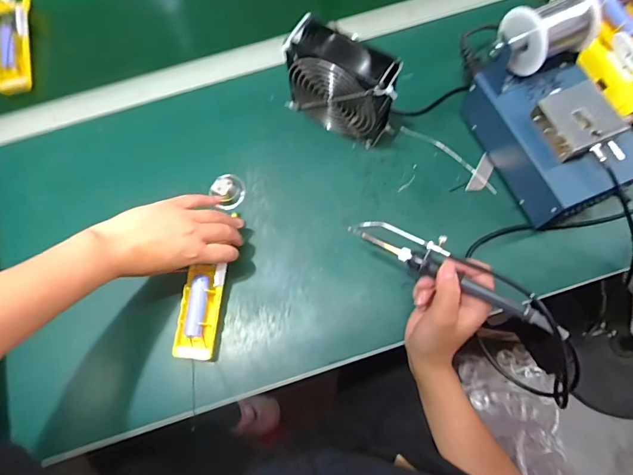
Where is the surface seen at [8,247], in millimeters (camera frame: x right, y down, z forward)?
(-375, 12, 501)

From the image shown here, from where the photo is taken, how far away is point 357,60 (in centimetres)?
43.3

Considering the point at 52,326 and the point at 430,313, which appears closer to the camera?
the point at 430,313

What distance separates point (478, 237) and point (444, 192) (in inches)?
2.63

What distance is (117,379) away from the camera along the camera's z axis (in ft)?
1.613

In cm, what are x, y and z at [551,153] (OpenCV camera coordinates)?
(24.7, -8.8, 43.2)

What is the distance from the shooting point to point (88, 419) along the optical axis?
470 mm

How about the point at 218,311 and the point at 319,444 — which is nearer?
the point at 218,311

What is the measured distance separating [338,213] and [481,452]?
0.290 meters

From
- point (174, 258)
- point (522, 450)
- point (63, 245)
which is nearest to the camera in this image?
point (63, 245)

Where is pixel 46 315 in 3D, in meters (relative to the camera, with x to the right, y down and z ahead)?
(-0.215, 0.062, 0.327)

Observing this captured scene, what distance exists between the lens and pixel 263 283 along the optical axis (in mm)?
476

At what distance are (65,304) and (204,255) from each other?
0.123 meters

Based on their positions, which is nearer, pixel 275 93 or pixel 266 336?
pixel 266 336

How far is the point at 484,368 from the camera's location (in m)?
0.952

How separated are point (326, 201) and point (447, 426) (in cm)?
27.9

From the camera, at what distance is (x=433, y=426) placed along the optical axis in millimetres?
424

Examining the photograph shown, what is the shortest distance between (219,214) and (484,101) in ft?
1.063

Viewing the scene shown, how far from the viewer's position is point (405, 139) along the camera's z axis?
1.711ft

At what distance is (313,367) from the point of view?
1.448 feet

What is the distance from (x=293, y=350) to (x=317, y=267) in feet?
0.321

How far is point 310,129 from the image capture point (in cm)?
53.3

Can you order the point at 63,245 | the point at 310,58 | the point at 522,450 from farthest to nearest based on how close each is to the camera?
1. the point at 522,450
2. the point at 310,58
3. the point at 63,245
